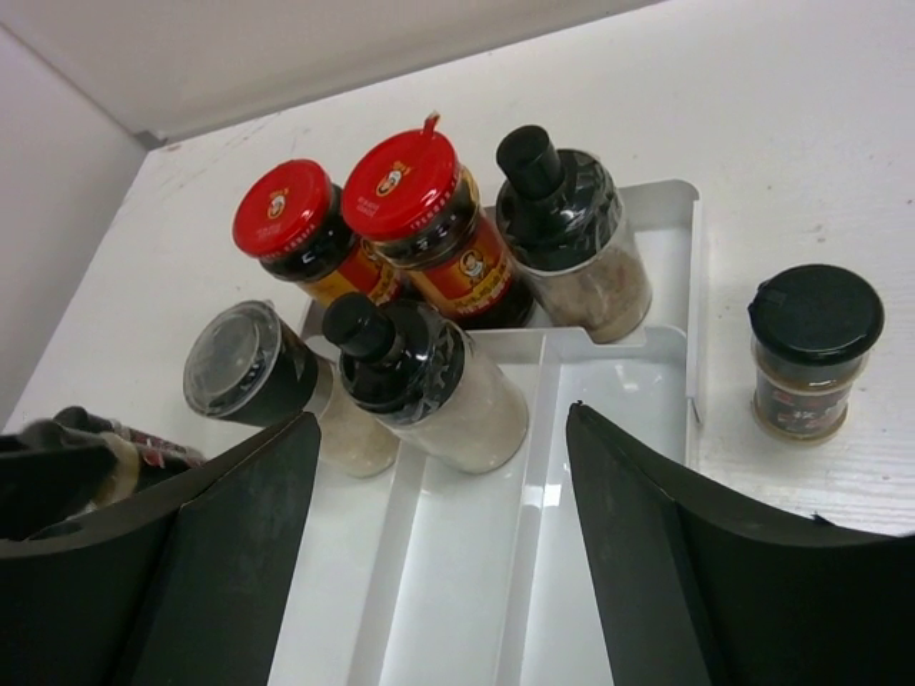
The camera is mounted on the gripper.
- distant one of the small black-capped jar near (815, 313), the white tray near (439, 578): The white tray.
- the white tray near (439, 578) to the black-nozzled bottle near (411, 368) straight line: 0.140 metres.
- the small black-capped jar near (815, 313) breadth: 0.041 metres.
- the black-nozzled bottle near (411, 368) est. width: 0.057 metres.
